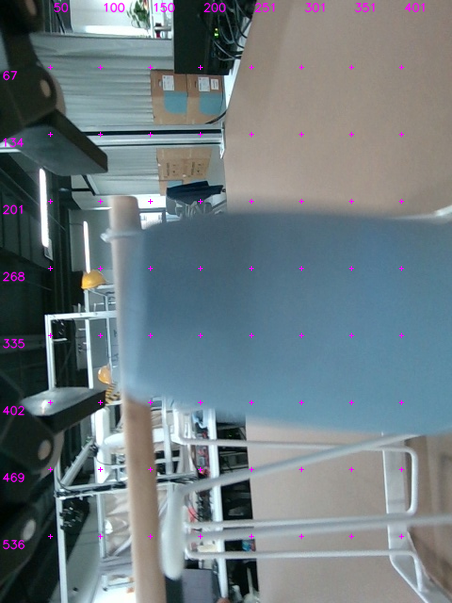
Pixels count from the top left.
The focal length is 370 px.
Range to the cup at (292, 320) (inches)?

5.0

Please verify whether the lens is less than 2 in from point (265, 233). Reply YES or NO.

NO

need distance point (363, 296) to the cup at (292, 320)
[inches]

1.0

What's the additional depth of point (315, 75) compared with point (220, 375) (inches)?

8.9

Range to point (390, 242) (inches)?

5.1

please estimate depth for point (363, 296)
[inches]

5.0

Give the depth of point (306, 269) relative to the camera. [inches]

5.0

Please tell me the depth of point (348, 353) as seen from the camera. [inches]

5.1

